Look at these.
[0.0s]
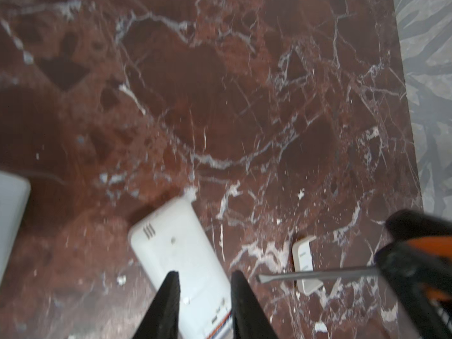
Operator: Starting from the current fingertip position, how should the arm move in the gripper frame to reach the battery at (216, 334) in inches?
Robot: right by 0.4, then down by 4.7, then forward by 1.6
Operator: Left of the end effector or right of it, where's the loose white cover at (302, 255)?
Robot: right
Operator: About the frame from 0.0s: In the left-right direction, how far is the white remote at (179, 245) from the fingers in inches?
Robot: left by 0.8
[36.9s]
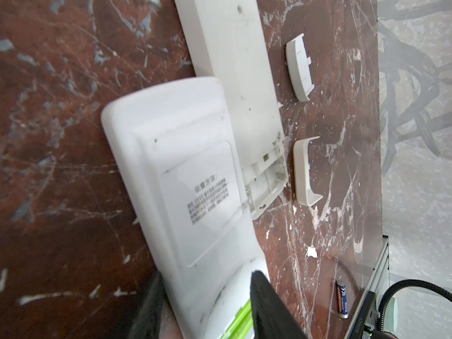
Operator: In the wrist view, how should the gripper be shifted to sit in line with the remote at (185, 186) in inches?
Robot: left by 0.3, then up by 1.6
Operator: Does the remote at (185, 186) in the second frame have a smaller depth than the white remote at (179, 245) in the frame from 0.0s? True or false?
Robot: True
